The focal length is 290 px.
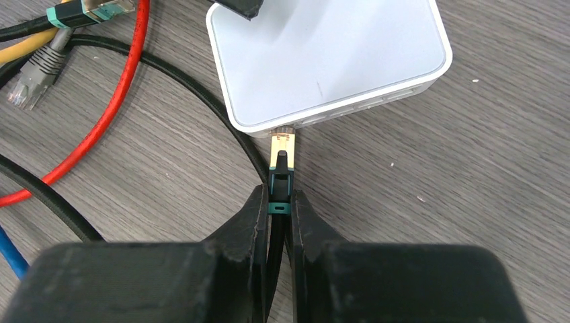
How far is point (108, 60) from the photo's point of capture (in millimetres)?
176

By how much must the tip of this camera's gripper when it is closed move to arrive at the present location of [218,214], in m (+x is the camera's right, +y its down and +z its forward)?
(-0.034, 0.012, 0.010)

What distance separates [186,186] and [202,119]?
3.9 cm

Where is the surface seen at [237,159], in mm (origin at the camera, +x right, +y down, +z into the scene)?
(-27, -1, 160)

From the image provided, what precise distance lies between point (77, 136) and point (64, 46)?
0.055m

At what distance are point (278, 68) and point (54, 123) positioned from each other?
0.148 m

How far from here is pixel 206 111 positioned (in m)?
0.164

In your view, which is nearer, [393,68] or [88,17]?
[393,68]

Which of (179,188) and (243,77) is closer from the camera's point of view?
(243,77)

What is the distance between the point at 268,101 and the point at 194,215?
2.99 inches

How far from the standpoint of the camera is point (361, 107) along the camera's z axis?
0.474ft

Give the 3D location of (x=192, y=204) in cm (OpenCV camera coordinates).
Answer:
(-5.3, 2.3, 16.2)

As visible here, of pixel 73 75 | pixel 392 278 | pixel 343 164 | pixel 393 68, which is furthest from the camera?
pixel 73 75

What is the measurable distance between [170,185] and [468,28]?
0.587 ft

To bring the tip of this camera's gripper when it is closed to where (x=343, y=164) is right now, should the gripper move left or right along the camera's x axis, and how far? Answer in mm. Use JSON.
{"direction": "right", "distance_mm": 33}

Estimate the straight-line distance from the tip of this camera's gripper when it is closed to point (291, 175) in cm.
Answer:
1.8

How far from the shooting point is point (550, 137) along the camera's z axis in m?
0.137

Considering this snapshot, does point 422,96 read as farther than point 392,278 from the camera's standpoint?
Yes

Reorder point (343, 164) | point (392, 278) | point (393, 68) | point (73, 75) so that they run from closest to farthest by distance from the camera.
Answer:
point (392, 278) < point (393, 68) < point (343, 164) < point (73, 75)

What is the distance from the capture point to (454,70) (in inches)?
5.73

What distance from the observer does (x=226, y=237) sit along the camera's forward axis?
0.273 feet

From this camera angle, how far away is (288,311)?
0.494 ft

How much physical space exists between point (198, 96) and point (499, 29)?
15.9 cm

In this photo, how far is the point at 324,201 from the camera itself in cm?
15.1

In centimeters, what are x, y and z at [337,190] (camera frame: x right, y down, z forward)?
(2.6, 1.4, 15.1)

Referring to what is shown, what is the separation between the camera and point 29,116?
0.597 ft

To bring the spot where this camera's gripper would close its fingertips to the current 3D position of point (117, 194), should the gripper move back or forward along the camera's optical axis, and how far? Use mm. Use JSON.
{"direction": "forward", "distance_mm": 20}
